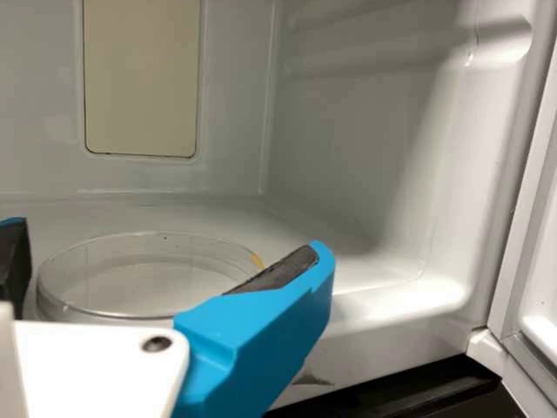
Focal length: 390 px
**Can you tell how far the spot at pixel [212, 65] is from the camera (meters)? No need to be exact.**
0.38 m.

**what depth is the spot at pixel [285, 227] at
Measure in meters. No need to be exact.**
0.33 m.

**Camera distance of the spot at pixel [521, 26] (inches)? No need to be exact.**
7 in.

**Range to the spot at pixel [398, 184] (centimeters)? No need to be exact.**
26 cm.

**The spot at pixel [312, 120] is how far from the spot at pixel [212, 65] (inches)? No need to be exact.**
4 in.

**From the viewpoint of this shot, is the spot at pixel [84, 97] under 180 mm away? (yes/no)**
No.

